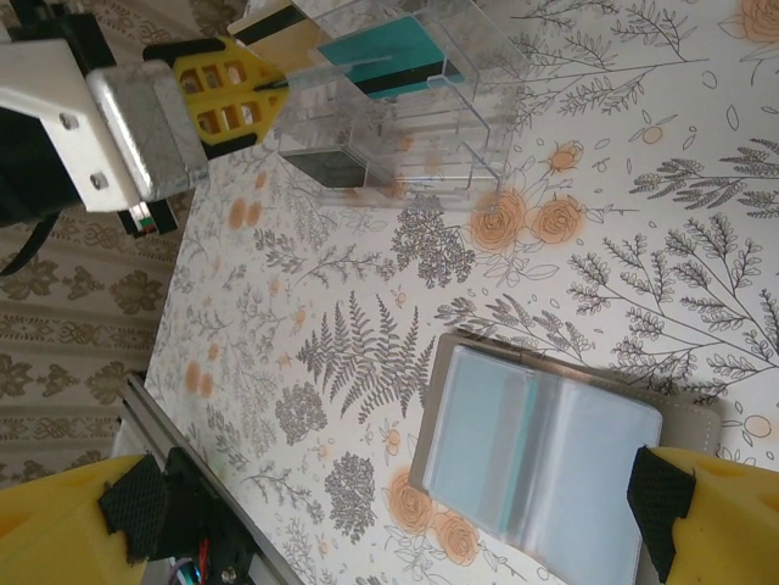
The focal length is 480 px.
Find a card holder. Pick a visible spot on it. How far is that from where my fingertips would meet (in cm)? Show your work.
Where the fingertips would meet: pixel (399, 473), depth: about 9.3 cm
Card holder: pixel (542, 457), depth: about 25.0 cm
Forward = object depth - fingertip depth = 25.0 - 9.3 = 15.7 cm
Right of the fingertips: about 7.8 cm
Down from the fingertips: about 5.2 cm
Straight-line distance = sqrt(forward^2 + right^2 + down^2) = sqrt(15.7^2 + 7.8^2 + 5.2^2) = 18.3 cm
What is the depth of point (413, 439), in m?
0.32
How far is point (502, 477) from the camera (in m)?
0.26
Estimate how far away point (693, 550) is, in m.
0.08
